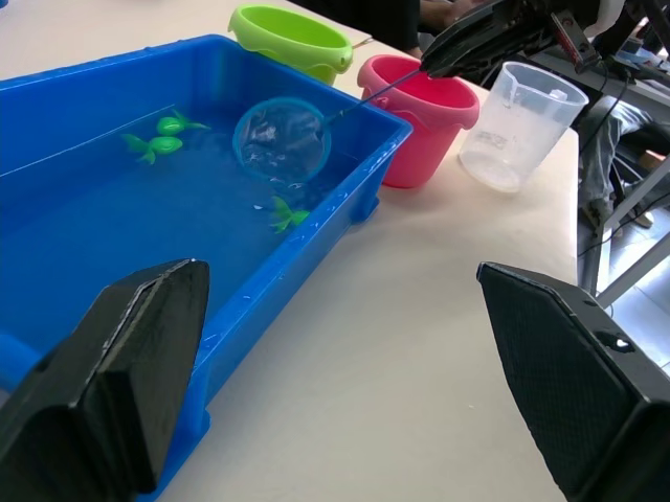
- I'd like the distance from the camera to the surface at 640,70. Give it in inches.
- 39.6 in
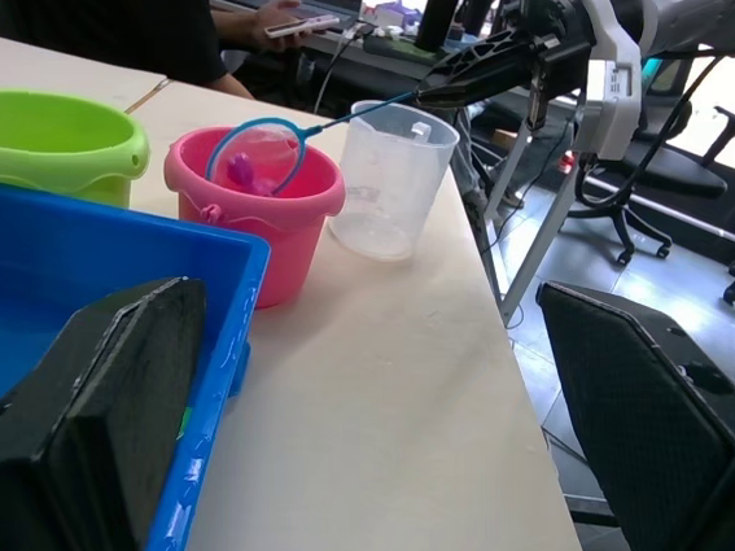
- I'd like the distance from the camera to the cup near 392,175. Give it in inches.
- 15.2 in
